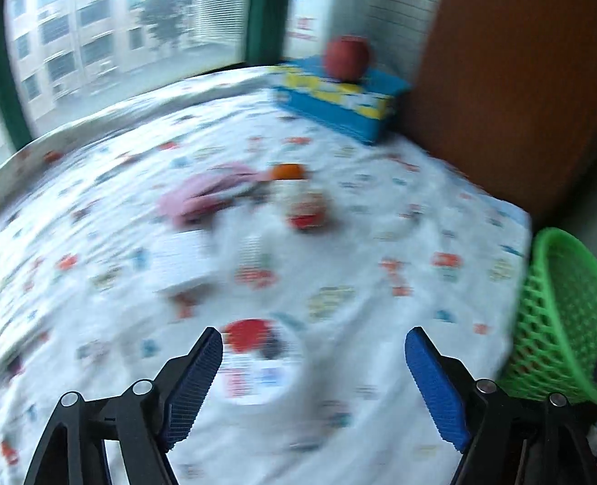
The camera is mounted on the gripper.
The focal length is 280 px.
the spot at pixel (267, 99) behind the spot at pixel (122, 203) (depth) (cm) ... 20.7
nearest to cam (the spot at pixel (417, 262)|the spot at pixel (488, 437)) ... spot at pixel (488, 437)
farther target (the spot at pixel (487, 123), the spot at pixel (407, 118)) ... spot at pixel (407, 118)
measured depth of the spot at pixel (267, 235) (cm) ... 30.1
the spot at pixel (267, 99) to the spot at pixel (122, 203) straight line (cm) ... 36.0
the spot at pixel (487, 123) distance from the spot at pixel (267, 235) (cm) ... 36.6
